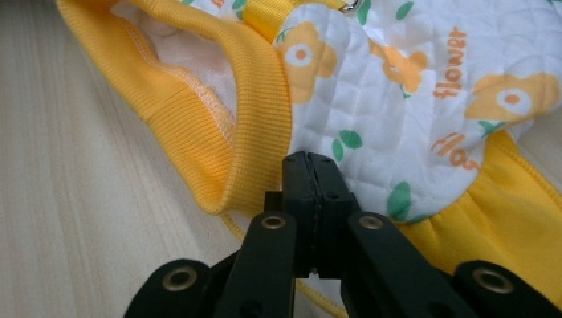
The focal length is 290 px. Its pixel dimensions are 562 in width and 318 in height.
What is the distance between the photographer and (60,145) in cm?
13.7

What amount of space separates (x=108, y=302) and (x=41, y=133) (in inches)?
3.63

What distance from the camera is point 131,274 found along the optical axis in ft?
0.358

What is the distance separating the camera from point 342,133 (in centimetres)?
9.2

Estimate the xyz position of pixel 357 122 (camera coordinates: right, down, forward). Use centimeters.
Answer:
(2.5, -1.2, 9.3)

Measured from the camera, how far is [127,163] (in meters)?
0.130

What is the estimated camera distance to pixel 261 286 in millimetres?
49

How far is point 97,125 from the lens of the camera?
141 mm

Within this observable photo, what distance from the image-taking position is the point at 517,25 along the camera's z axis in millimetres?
100

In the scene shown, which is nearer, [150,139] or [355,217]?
[355,217]

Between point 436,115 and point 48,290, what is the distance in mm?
154

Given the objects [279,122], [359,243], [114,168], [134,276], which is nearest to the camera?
[359,243]

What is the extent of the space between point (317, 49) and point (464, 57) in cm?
5.2

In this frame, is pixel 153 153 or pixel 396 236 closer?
pixel 396 236

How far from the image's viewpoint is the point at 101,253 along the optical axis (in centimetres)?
11.3

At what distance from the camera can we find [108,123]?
14.1cm

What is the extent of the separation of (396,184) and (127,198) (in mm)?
107

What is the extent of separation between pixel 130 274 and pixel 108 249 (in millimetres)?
15

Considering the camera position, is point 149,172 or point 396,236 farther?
point 149,172

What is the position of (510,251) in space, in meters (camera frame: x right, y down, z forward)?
(0.067, 0.027, 0.083)

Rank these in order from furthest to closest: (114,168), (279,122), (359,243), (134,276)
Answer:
(114,168) > (134,276) > (279,122) > (359,243)

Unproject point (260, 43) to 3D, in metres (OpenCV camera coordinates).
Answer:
(-0.007, -0.038, 0.094)

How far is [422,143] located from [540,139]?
0.200 ft
